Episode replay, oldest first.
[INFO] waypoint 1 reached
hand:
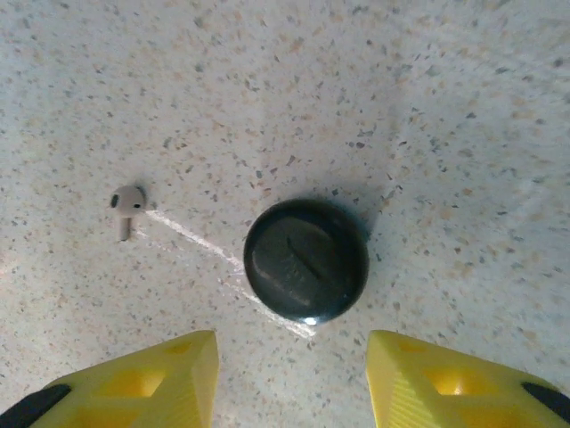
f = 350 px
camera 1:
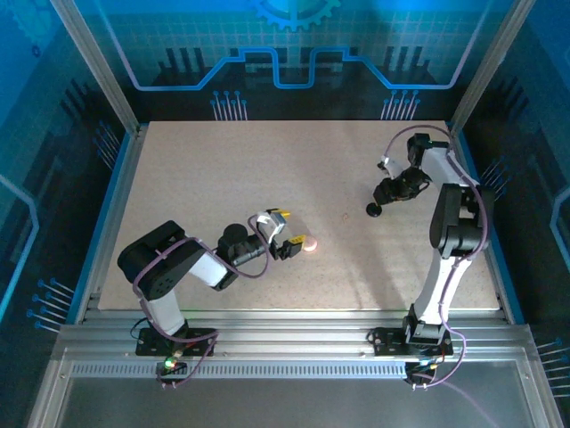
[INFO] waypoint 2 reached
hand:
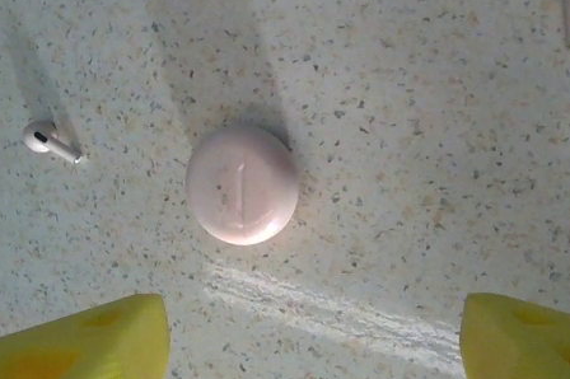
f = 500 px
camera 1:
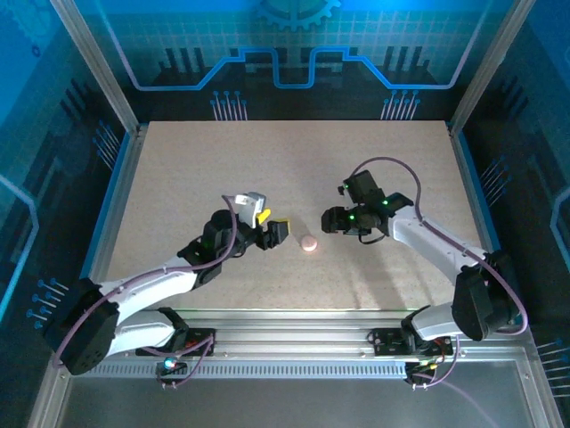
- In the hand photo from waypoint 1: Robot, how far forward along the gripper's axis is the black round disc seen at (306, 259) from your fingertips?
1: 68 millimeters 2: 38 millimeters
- 2
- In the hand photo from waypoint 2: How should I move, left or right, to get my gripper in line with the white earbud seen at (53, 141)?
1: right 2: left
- 2
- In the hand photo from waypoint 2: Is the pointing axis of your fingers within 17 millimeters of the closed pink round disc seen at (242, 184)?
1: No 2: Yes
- 1
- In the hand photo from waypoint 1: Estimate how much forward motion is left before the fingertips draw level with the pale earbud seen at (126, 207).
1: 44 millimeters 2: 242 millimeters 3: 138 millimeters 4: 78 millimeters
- 4
